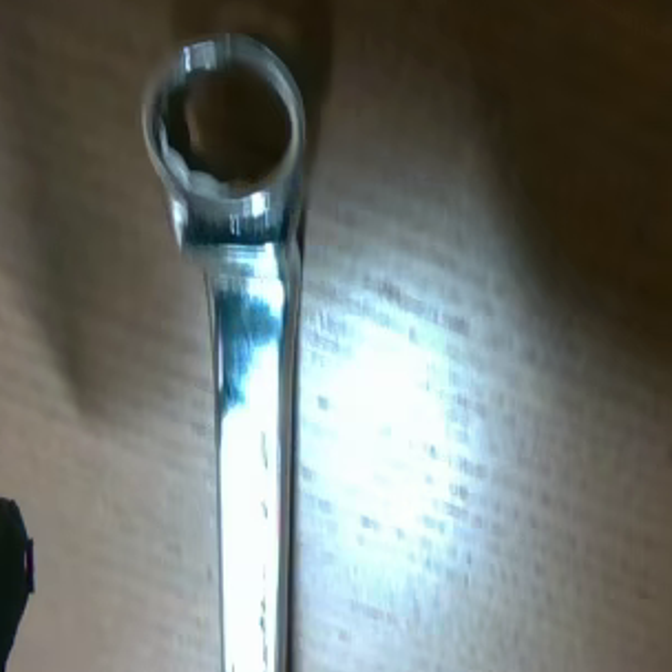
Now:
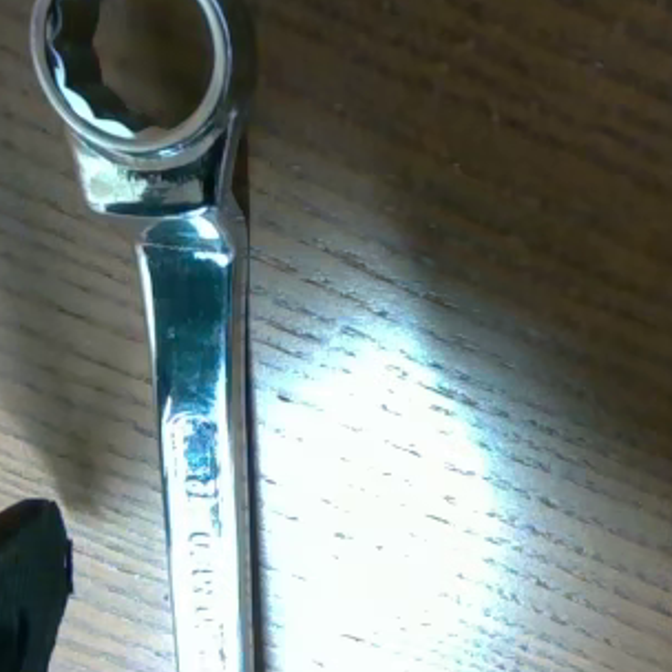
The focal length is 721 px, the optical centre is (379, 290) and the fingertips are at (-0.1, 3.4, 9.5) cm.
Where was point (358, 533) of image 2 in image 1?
[382, 521]
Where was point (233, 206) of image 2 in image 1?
[294, 243]
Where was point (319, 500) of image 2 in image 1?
[350, 491]
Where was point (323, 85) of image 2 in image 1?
[370, 151]
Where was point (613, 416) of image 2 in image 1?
[607, 428]
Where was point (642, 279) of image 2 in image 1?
[634, 316]
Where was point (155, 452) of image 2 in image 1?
[211, 446]
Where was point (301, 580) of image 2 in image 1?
[331, 559]
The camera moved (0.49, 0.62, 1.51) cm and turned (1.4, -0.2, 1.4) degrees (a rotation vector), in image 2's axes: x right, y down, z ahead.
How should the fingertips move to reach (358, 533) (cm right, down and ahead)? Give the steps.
In image 1: (382, 521)
Lens distortion: small
Without the rotation = (382, 521) rotated by (-1.4, 0.2, -1.4) degrees = (390, 540)
Shift in x = 390 - 358 = 32 px
Pixels from centre = 390 - 379 = 11 px
Depth = (focal length * move right - pixels from centre * move ahead) / shift = (721 * 0.49 - 11 * 1.51) / 32 = (353.29 - 16.61) / 32 = 336.68 / 32 = 10.5 cm
Right of the camera = (x - centre x) * depth / focal length = (358 - 379) * 10.5 / 721 = -0.3 cm
Down from the camera = (y - centre y) * depth / focal length = (533 - 290) * 10.5 / 721 = 3.5 cm
Offset = (right, down, depth) - fingertips = (-0.3, 3.5, 10.5) - (-0.1, 3.4, 9.5) = (-0.2, 0.1, 1.0) cm
Between the fingers? maybe
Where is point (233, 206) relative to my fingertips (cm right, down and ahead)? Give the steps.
In image 1: (294, 243)
Lens distortion: small
Without the rotation = (294, 243) rotated by (-1.4, 0.2, -1.4) degrees = (296, 263)
Shift in x = 296 - 233 = 63 px
Pixels from centre = 296 - 379 = -83 px
Depth = (focal length * move right - pixels from centre * move ahead) / shift = (721 * 0.49 - (-83) * 1.51) / 63 = (353.29 - (-125.33)) / 63 = 478.62 / 63 = 7.6 cm
Right of the camera = (x - centre x) * depth / focal length = (233 - 379) * 7.6 / 721 = -1.5 cm
Down from the camera = (y - centre y) * depth / focal length = (206 - 290) * 7.6 / 721 = -0.9 cm
Offset = (right, down, depth) - fingertips = (-1.5, -0.9, 7.6) - (-0.1, 3.4, 9.5) = (-1.4, -4.3, -1.9) cm
Between the fingers? no
